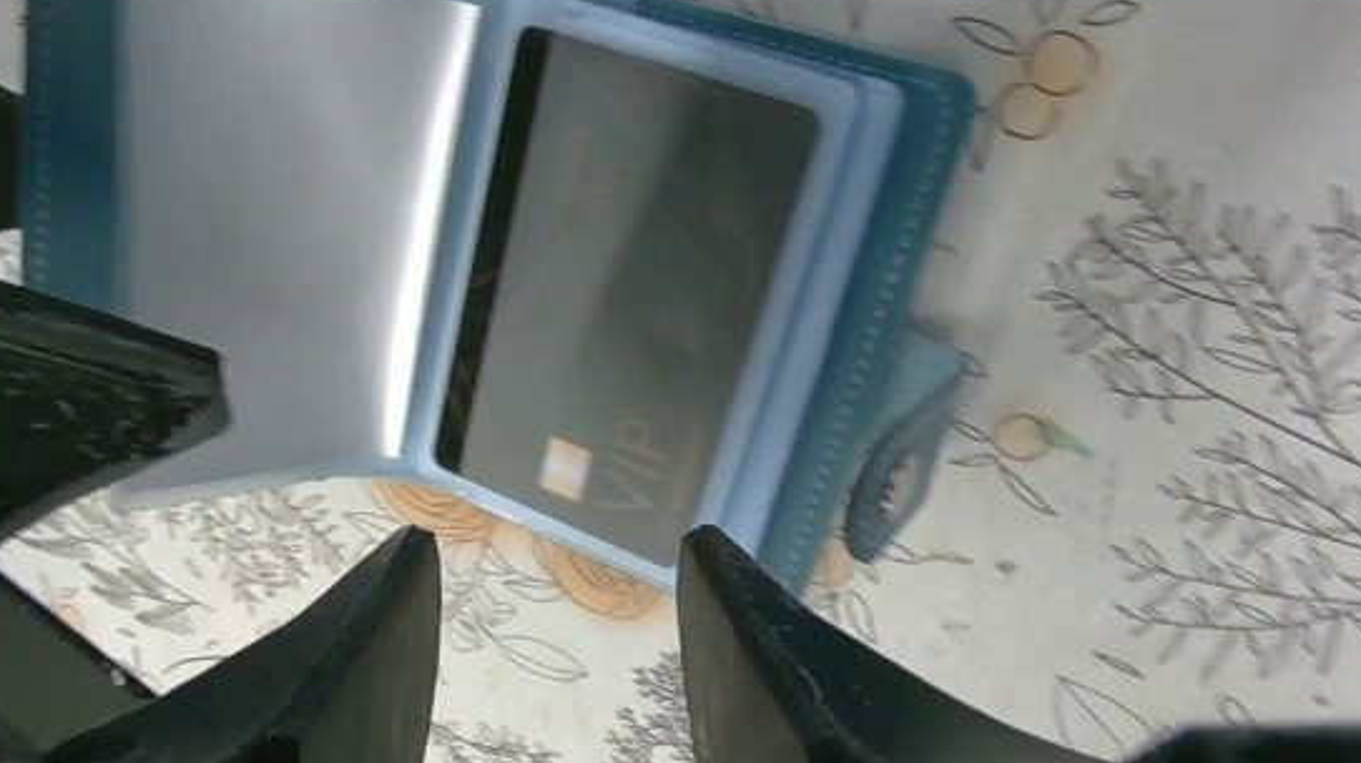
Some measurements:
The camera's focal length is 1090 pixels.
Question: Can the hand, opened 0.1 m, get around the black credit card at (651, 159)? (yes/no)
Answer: yes

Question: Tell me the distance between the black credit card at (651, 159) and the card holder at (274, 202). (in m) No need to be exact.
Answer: The distance is about 0.07 m.

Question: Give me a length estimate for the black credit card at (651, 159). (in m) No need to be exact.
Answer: It comes to about 0.08 m.

